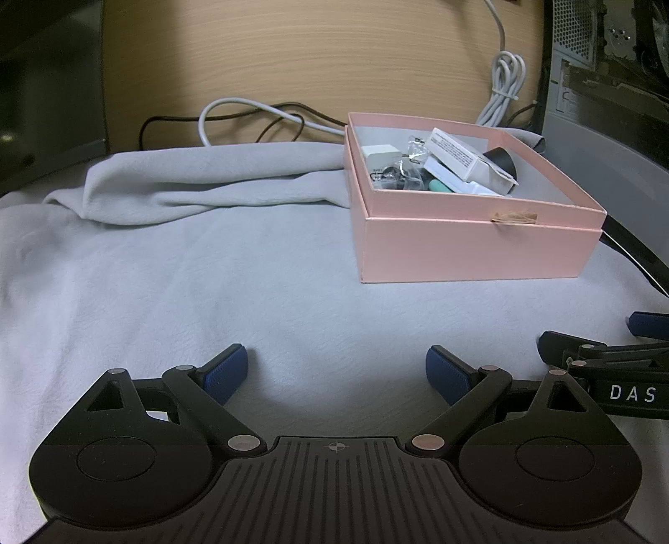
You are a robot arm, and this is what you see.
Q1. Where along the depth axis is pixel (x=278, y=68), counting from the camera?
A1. 331 mm.

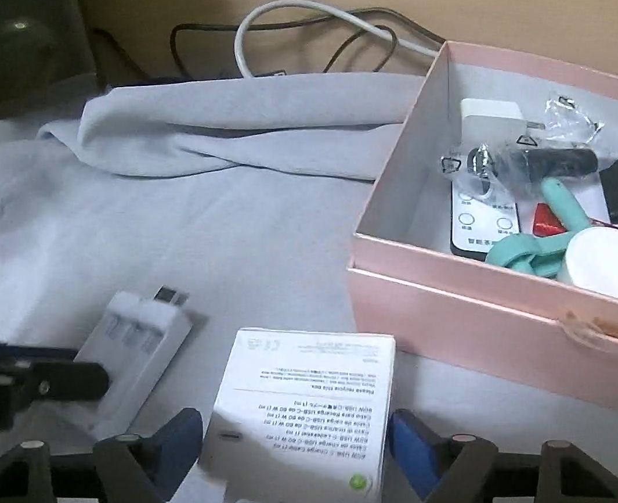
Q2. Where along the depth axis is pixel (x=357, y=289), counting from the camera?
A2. 172 mm.

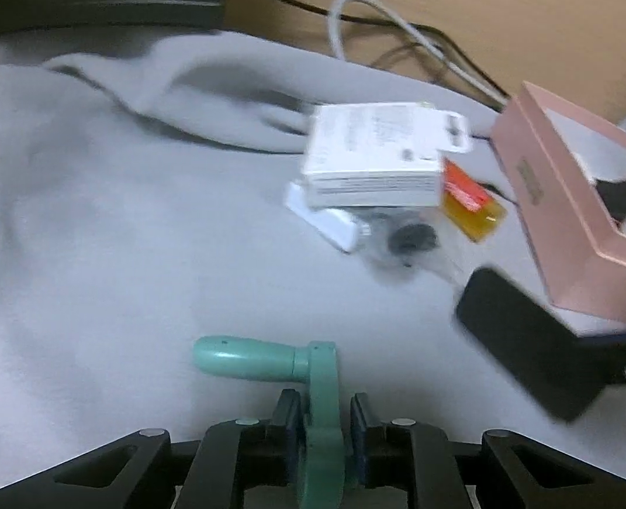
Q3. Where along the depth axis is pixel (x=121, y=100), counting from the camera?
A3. 259 mm.

